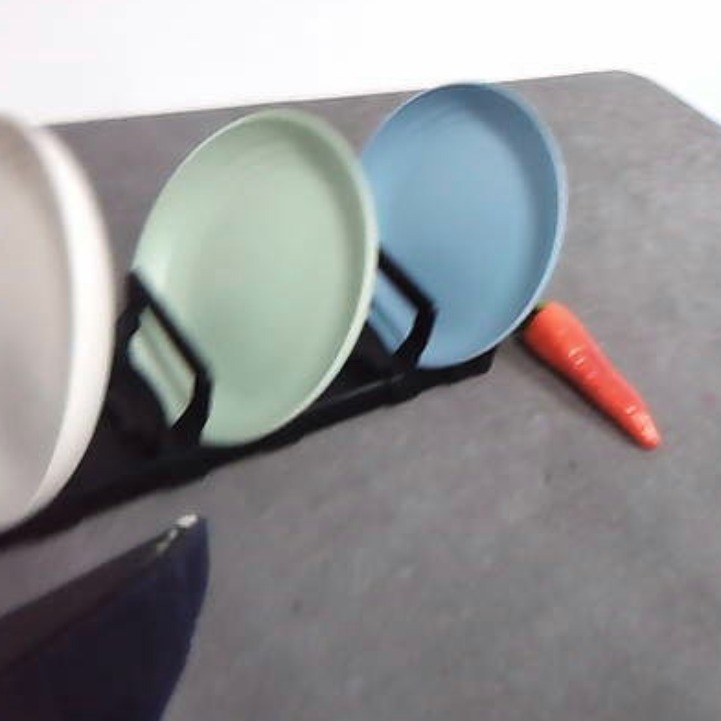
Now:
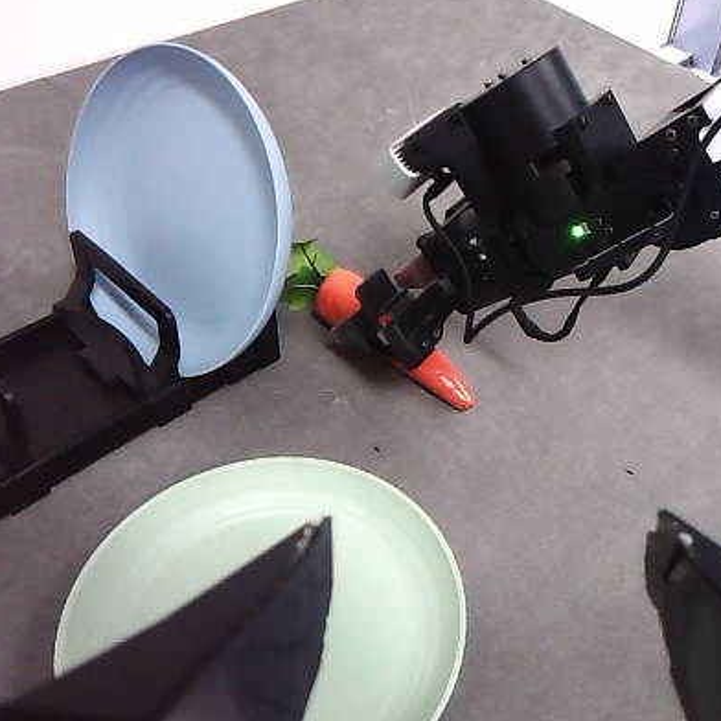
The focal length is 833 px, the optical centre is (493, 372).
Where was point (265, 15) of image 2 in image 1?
[475, 87]
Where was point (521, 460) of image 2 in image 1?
[699, 502]
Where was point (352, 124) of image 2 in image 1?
hidden
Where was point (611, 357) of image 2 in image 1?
out of view
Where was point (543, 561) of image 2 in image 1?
[720, 593]
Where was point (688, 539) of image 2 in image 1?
on the gripper
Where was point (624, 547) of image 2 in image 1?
out of view
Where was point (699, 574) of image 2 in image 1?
on the gripper
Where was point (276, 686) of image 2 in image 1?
on the gripper
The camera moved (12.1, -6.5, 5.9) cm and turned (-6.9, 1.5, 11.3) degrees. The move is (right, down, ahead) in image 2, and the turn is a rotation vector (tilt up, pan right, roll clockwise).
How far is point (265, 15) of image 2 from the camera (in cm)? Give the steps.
In image 1: (475, 87)
Lens distortion: small
With the camera's turn undone = (475, 87) rotated by (6.9, -1.5, -11.3) degrees = (383, -19)
Parallax in x = 383 - 265 = 118 px
Pixels from centre = 383 - 493 = -110 px
Depth = (focal length * move right - pixels from centre * move ahead) / parallax = (833 * 12.1 - (-110) * 5.9) / 118 = (10079.3 - (-649)) / 118 = 10728.3 / 118 = 90.9 cm
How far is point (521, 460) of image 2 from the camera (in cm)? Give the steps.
In image 1: (699, 502)
Lens distortion: small
With the camera's turn undone = (699, 502) rotated by (6.9, -1.5, -11.3) degrees = (686, 361)
Parallax in x = 686 - 521 = 165 px
Pixels from centre = 686 - 493 = 193 px
Depth = (focal length * move right - pixels from centre * move ahead) / parallax = (833 * 12.1 - 193 * 5.9) / 165 = (10079.3 - 1138.7) / 165 = 8940.6 / 165 = 54.2 cm
